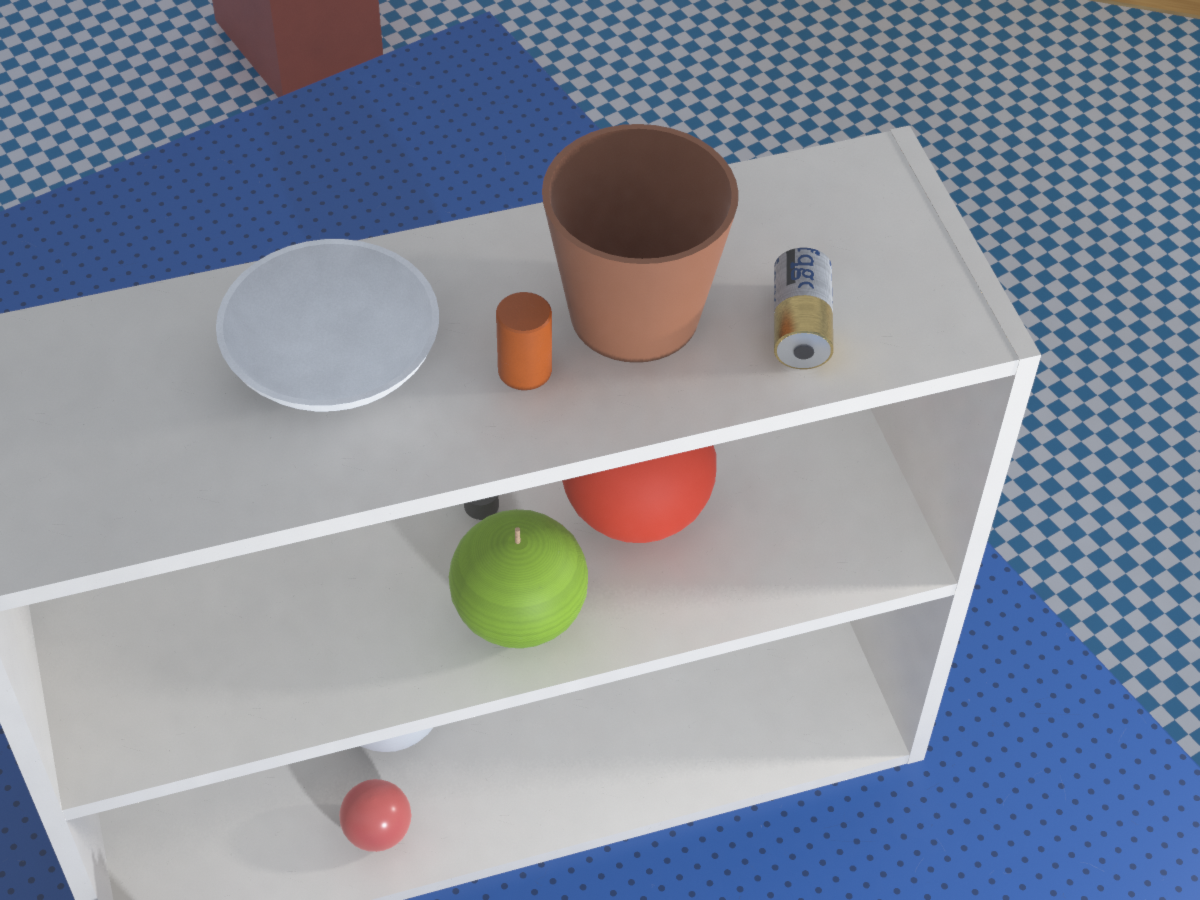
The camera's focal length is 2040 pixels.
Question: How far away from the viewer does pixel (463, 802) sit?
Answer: Around 45.6 in.

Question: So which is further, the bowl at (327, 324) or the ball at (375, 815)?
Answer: The ball is deeper.

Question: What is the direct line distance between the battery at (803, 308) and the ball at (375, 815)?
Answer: Best guess: 15.9 in.

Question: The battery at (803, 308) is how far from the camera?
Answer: It's about 34.9 in away.

